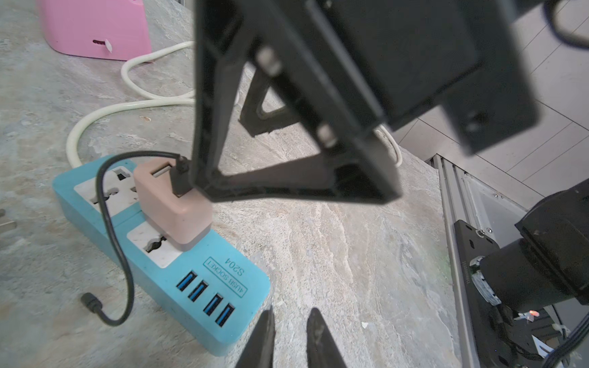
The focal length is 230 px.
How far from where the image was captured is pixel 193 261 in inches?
6.33

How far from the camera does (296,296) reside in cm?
19.7

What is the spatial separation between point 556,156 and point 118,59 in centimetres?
81.0

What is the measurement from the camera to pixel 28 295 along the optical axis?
0.133 meters

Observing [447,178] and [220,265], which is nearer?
[220,265]

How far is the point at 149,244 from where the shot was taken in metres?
0.159

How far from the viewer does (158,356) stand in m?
0.140

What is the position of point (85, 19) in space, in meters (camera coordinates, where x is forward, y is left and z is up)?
(0.276, 0.255, 0.189)

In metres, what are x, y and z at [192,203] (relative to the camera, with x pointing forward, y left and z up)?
(0.135, 0.061, -0.011)

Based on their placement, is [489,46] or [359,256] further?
[359,256]

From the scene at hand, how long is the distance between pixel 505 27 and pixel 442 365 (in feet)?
0.867

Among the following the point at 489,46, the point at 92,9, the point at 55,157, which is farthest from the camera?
the point at 92,9

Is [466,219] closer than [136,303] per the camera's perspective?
No

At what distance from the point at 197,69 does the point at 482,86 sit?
7.8 centimetres

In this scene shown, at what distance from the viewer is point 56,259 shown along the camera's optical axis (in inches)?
5.89

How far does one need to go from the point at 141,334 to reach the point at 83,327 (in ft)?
0.104

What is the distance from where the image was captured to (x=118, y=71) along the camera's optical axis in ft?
0.981

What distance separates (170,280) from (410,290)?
0.783 feet

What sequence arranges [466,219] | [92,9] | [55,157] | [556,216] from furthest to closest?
[466,219], [92,9], [556,216], [55,157]

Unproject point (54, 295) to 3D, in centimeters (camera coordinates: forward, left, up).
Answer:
(13.8, 14.9, -6.5)

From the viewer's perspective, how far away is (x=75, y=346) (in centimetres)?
12.7

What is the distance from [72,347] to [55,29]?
331 mm

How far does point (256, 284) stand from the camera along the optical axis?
0.540 feet
